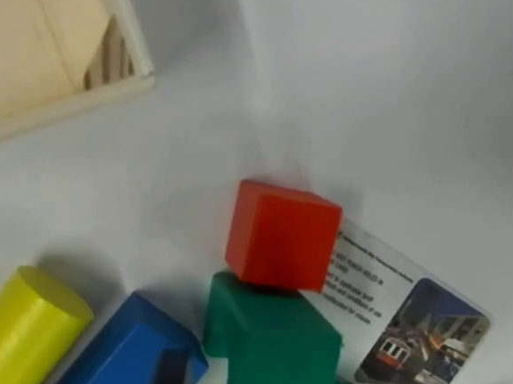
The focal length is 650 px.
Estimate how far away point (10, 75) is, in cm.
20.1
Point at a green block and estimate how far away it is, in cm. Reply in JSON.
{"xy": [284, 363], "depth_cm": 18.7}
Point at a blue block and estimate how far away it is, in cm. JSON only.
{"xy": [108, 372], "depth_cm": 20.7}
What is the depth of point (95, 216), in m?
0.223
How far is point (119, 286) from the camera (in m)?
0.232
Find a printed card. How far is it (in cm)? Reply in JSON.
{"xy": [425, 347], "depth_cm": 26.6}
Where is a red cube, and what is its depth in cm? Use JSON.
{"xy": [285, 238], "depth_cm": 21.0}
